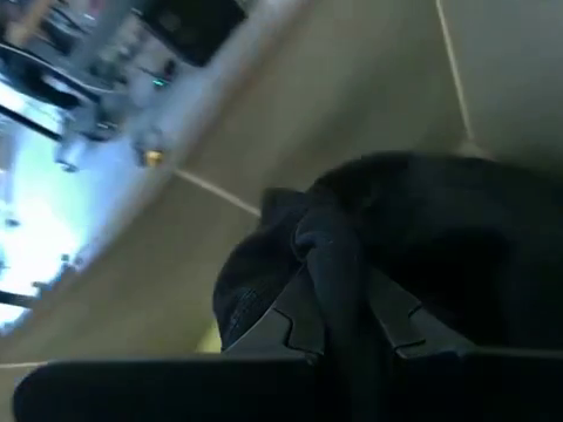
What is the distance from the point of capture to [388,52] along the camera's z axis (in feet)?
0.59

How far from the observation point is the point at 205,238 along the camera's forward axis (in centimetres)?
20.6

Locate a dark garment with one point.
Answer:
(436, 236)

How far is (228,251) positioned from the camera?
0.22 meters

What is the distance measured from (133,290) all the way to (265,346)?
0.556ft

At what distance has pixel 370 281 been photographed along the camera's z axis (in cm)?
8.8

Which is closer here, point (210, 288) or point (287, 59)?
point (287, 59)

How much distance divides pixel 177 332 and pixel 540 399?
0.24 meters

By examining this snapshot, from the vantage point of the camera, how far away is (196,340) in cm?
26.5

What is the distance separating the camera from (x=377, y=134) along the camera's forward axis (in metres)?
0.21

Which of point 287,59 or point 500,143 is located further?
point 500,143

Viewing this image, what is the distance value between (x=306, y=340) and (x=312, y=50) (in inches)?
5.30

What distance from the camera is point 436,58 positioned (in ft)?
0.64

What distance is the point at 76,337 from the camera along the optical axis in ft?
0.69

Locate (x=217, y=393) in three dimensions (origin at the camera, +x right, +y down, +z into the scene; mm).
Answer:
(-6, 17, 35)

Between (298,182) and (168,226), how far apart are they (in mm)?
72

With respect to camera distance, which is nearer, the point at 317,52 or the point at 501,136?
the point at 317,52

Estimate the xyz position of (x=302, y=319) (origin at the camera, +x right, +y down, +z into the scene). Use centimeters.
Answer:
(0.4, 2.0, 6.9)
